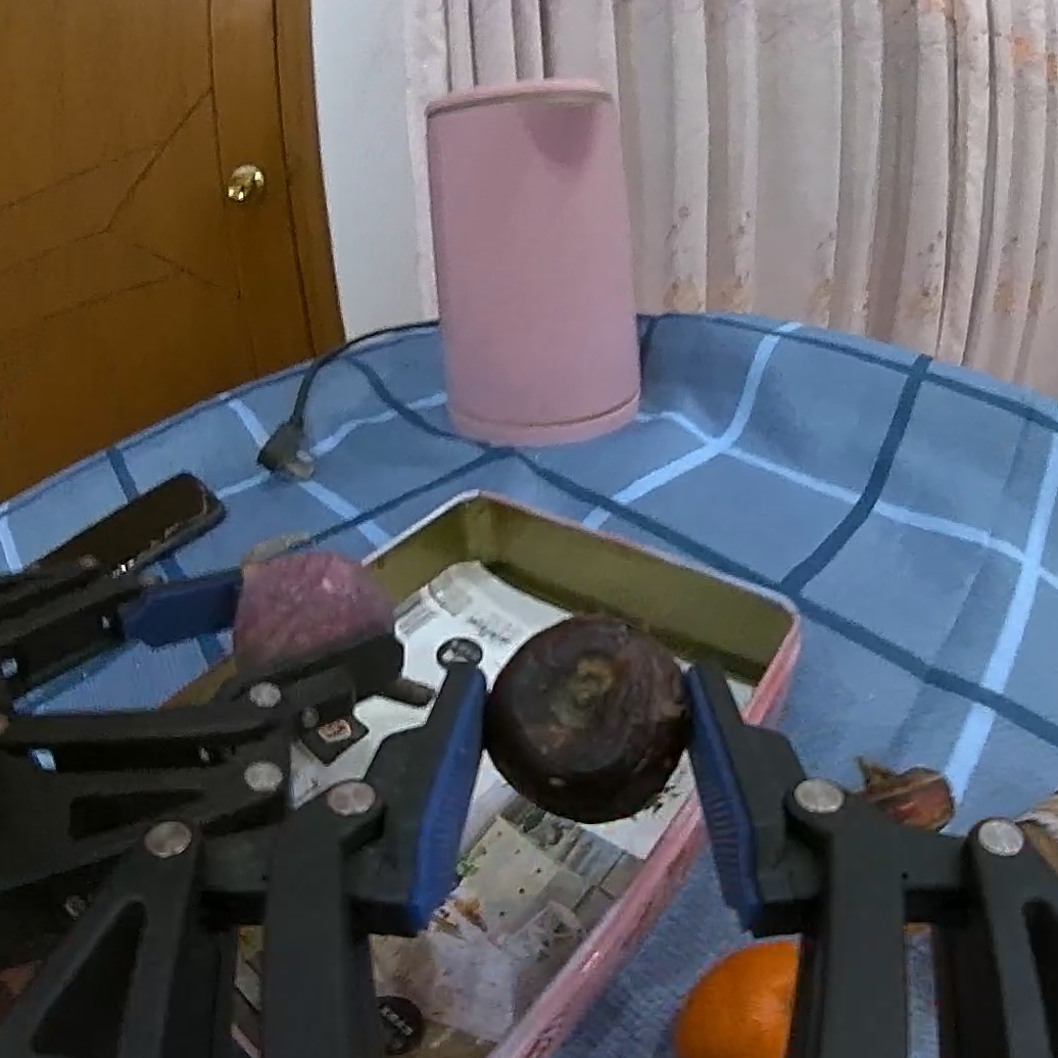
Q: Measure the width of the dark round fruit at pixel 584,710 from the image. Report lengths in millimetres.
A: From the image, the width of the dark round fruit at pixel 584,710 is estimated at 36 mm.
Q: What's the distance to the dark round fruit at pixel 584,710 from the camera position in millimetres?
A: From the lens, the dark round fruit at pixel 584,710 is about 106 mm away.
